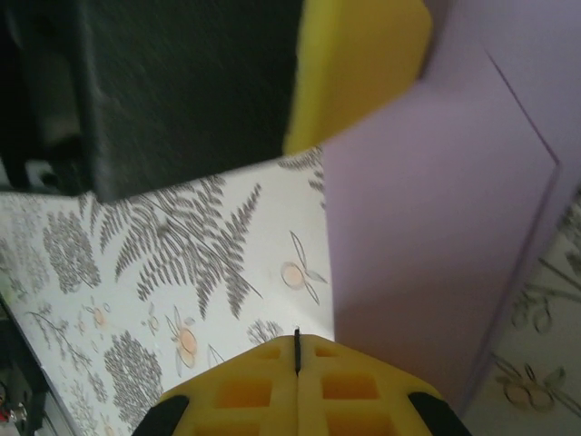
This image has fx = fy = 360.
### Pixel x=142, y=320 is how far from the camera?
Maybe 0.169 m.

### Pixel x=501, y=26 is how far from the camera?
Maybe 0.071 m.

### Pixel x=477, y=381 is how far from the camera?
Maybe 0.082 m.

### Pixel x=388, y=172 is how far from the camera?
Maybe 0.089 m.

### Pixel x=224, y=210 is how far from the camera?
Maybe 0.126 m.

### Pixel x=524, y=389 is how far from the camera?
Maybe 0.077 m.

